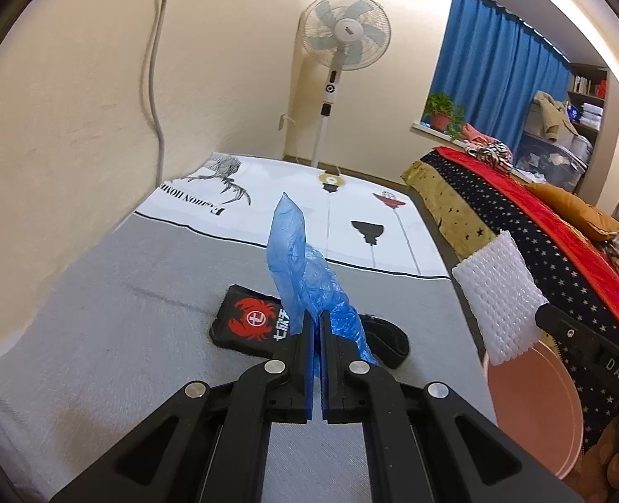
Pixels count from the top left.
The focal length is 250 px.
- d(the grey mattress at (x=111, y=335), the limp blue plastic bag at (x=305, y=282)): 7.4in
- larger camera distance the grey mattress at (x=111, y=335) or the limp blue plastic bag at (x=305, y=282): the grey mattress
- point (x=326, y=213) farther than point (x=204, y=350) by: 9.5in
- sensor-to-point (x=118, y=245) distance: 10.1in
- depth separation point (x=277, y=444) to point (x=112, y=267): 3.4in
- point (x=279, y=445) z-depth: 5.5in
